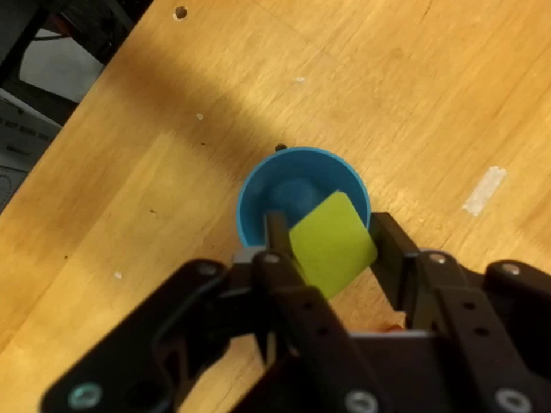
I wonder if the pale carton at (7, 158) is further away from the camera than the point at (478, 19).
Yes

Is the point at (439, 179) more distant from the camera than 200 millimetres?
Yes

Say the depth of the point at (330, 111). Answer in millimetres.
322 millimetres

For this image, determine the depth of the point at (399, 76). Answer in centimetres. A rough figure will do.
32 centimetres

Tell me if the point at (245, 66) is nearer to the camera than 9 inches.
No

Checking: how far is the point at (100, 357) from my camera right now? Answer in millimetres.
84 millimetres

